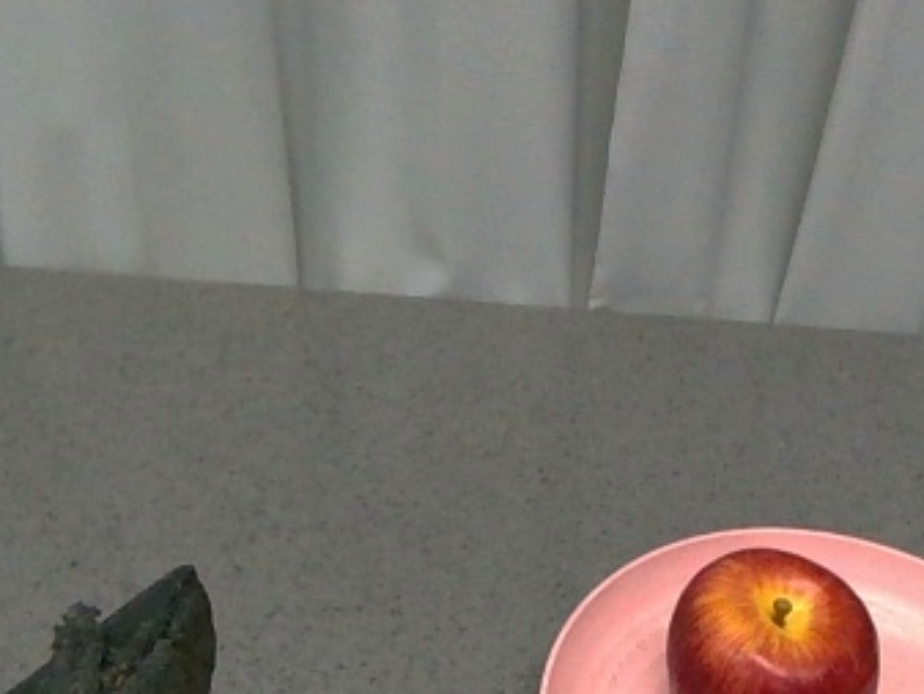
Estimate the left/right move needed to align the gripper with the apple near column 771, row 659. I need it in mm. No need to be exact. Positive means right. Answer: 66
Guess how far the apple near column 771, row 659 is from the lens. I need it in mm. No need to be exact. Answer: 388
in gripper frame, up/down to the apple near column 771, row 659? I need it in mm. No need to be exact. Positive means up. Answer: -204
